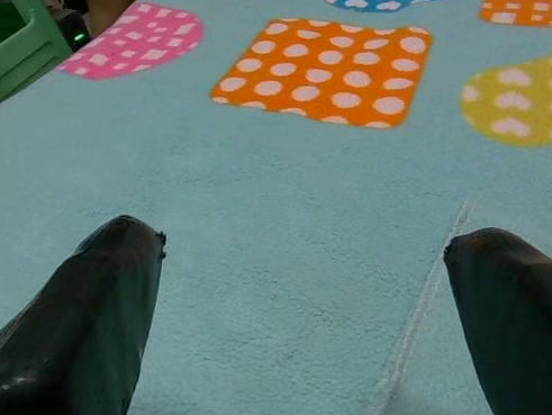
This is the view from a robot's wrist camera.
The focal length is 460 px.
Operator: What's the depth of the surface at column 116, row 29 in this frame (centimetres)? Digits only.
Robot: 41.5
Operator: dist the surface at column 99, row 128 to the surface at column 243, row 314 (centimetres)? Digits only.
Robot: 18.1
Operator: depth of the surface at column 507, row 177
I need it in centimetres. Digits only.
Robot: 24.3
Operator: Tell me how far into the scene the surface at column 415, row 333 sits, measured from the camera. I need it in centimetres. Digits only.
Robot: 17.7
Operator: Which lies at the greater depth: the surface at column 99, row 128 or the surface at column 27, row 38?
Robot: surface at column 27, row 38
